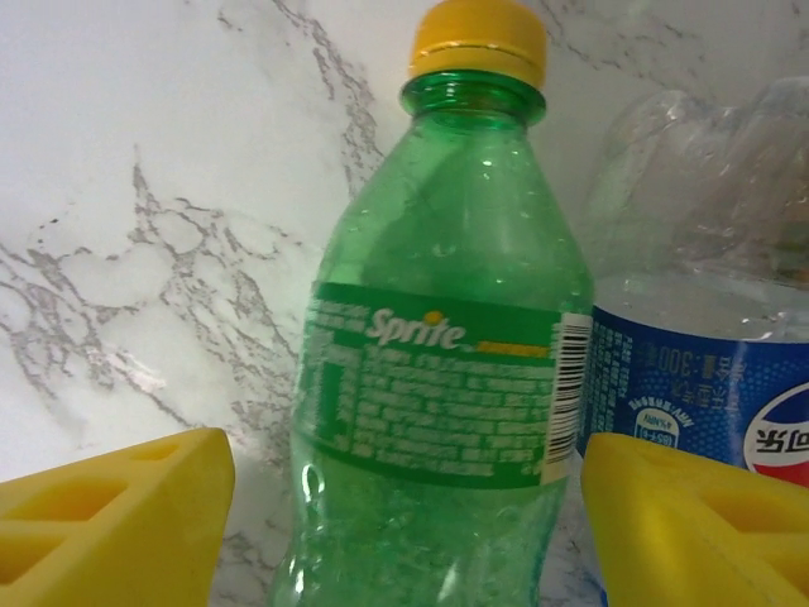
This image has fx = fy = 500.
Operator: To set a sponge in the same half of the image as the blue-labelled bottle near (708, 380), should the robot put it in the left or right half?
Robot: Right.
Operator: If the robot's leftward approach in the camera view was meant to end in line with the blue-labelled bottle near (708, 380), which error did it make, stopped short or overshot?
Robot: Overshot.
